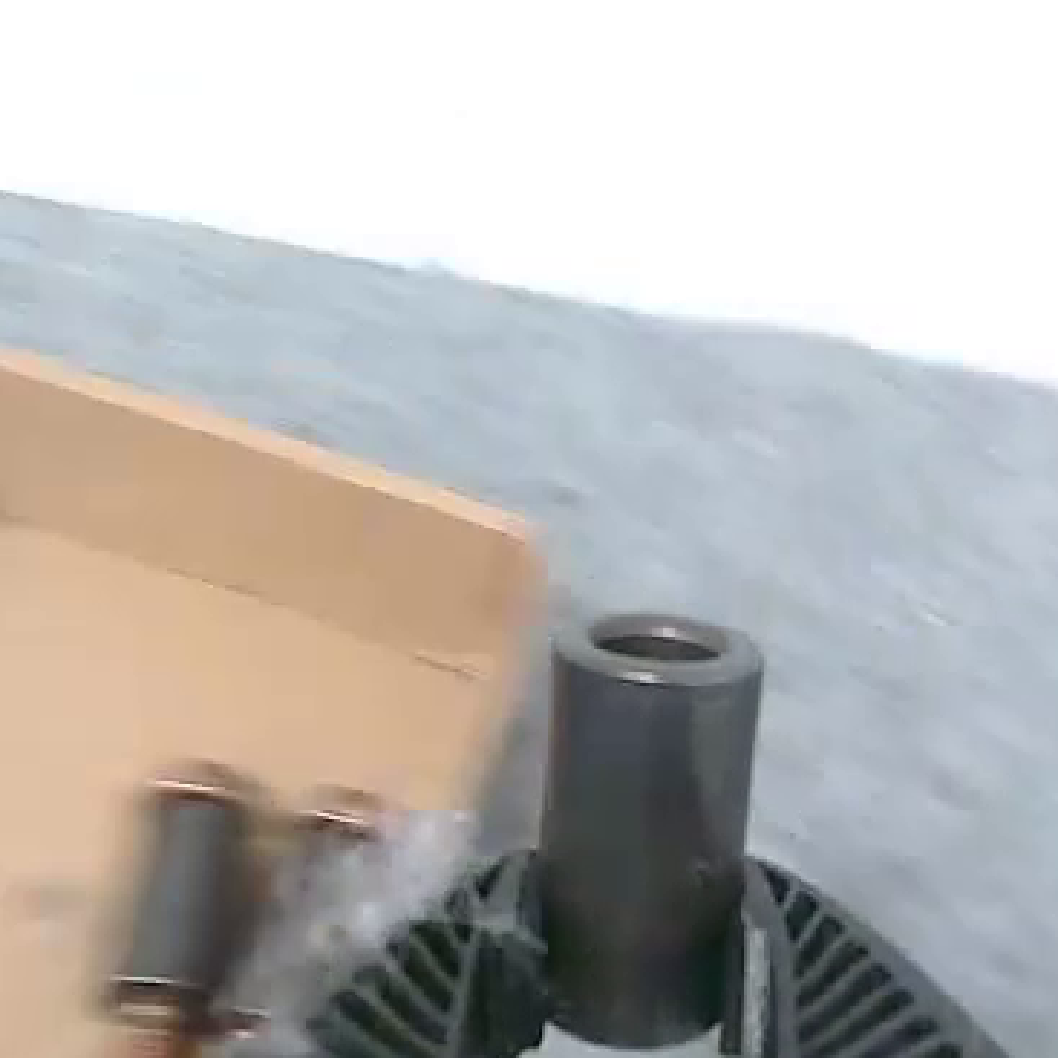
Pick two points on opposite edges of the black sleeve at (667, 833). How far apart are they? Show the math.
True size ≈ 1.8 cm
Edge pixels: (540, 823), (744, 840)
Size in pixels = √((744 − 540)² + (840 − 823)²) = 205 px
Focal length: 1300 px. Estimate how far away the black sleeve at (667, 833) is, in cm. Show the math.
Depth = focal length × true size ÷ size in pixels = 1300 × 1.8 ÷ 205 = 11.4 cm
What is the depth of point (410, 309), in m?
0.380
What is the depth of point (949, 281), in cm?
42.4
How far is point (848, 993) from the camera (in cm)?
10.2
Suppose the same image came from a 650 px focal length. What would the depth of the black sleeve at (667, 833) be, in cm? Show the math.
Depth = focal length × true size ÷ size in pixels = 650 × 1.8 ÷ 205 = 5.7 cm
